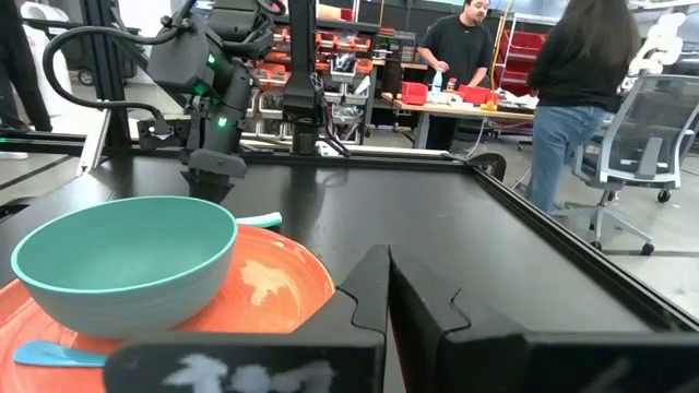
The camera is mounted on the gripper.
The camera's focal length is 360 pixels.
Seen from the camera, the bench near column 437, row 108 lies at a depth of 80.5 inches.
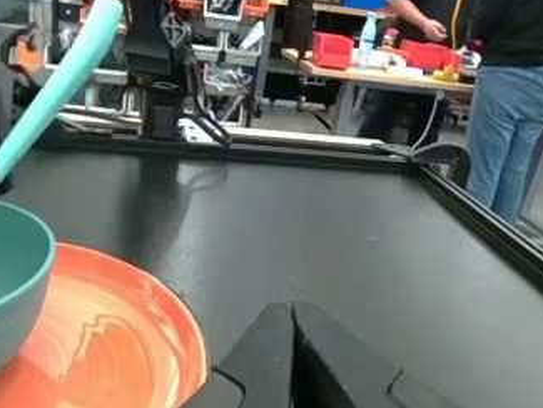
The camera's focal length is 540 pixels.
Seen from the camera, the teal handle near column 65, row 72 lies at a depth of 10.5 inches.
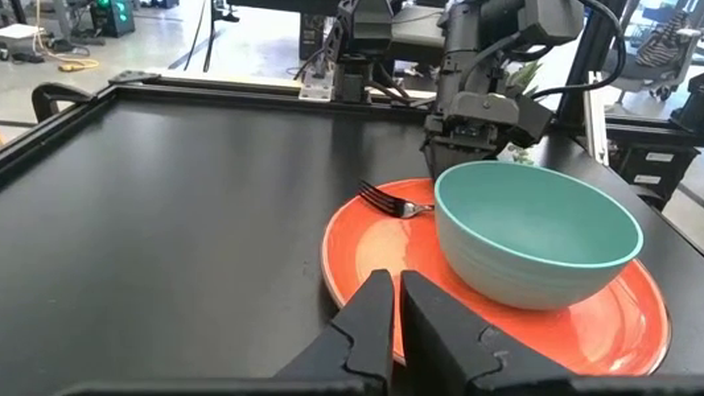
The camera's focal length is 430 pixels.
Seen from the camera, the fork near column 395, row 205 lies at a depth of 16.2 inches.
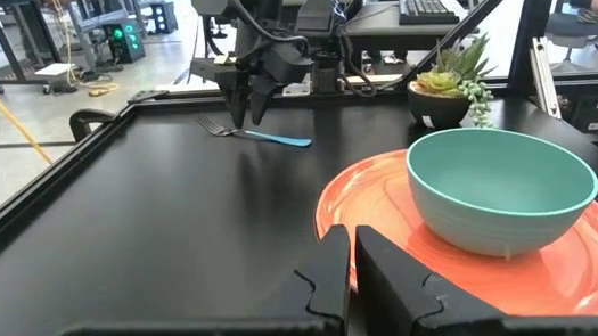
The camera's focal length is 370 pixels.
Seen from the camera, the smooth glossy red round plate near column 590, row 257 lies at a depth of 11.0 inches.
